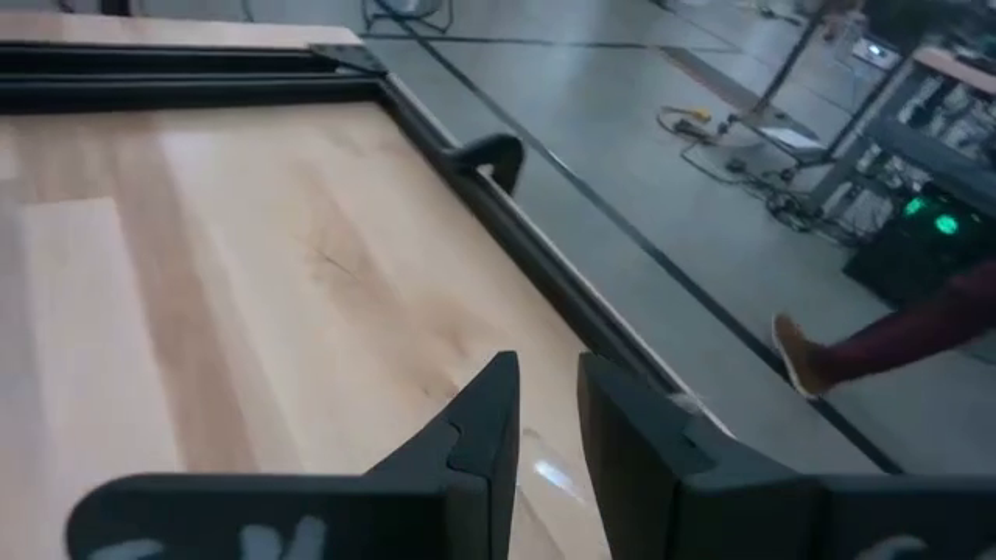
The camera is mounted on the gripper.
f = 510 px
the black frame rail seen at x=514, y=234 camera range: 0.37 meters
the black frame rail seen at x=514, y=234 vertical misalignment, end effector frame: down by 0.04 meters
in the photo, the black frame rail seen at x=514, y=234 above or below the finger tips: above
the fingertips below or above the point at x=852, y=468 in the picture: above
